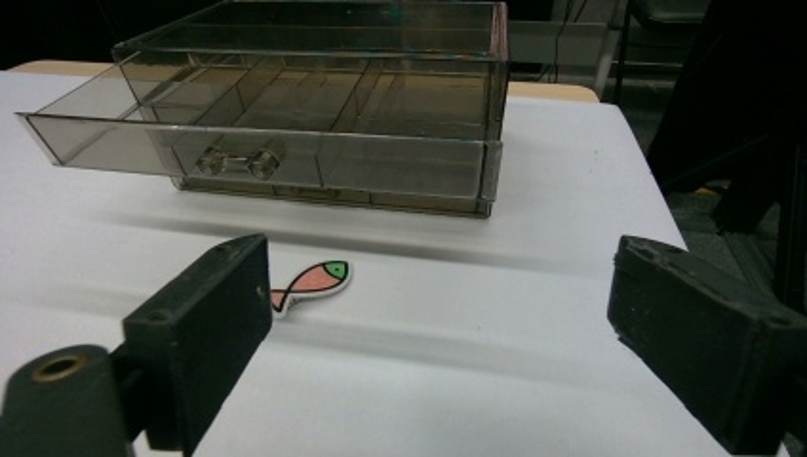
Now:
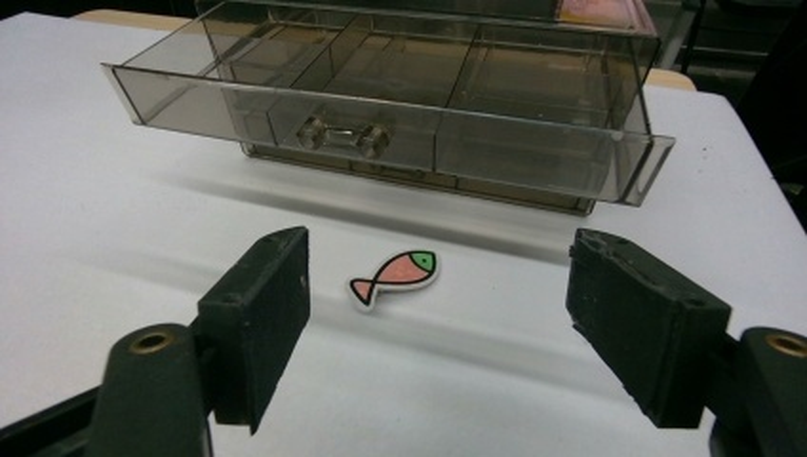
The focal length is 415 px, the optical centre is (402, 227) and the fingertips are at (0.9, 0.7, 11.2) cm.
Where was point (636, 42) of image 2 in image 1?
[497, 65]
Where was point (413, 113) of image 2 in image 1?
[298, 138]
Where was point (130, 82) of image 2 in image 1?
[45, 128]
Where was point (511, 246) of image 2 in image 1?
[418, 250]
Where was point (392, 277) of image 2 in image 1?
[305, 286]
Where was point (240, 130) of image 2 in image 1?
[166, 165]
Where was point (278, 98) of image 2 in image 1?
[183, 133]
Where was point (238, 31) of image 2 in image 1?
[159, 76]
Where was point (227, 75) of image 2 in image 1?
[150, 116]
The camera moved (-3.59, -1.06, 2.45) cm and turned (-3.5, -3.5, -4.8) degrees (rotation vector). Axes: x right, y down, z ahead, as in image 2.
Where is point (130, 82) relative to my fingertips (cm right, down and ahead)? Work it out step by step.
In image 1: (45, 128)
Lens distortion: small
Without the rotation = (45, 128) rotated by (3.5, 3.5, 4.8) degrees = (91, 78)
Shift in x = 91 - 130 = -39 px
Pixels from centre = 91 - 402 = -311 px
Depth = (focal length * move right - pixels from centre * move ahead) / shift = (415 * (-3.59) - (-311) * 2.45) / (-39) = (-1489.85 - (-761.95)) / (-39) = -727.9 / (-39) = 18.7 cm
Right of the camera: about -12.4 cm
Down from the camera: about -6.6 cm
From the fingertips = (right, down, depth) - fingertips = (-12.4, -6.6, 18.7) - (0.9, 0.7, 11.2) = (-13.3, -7.3, 7.5) cm
Between the fingers? no
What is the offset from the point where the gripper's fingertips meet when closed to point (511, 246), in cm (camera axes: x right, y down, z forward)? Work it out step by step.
In image 1: (418, 250)
Lens distortion: small
Without the rotation = (418, 250) rotated by (3.5, 3.5, 4.8) degrees = (442, 227)
Shift in x = 442 - 511 = -69 px
Pixels from centre = 442 - 402 = 40 px
Depth = (focal length * move right - pixels from centre * move ahead) / shift = (415 * (-3.59) - 40 * 2.45) / (-69) = (-1489.85 - 98) / (-69) = -1587.85 / (-69) = 23.0 cm
Right of the camera = (x - centre x) * depth / focal length = (511 - 402) * 23.0 / 415 = 6.0 cm
Down from the camera = (y - centre y) * depth / focal length = (246 - 227) * 23.0 / 415 = 1.1 cm
From the fingertips = (right, down, depth) - fingertips = (6.0, 1.1, 23.0) - (0.9, 0.7, 11.2) = (5.1, 0.4, 11.8) cm
Between the fingers? no
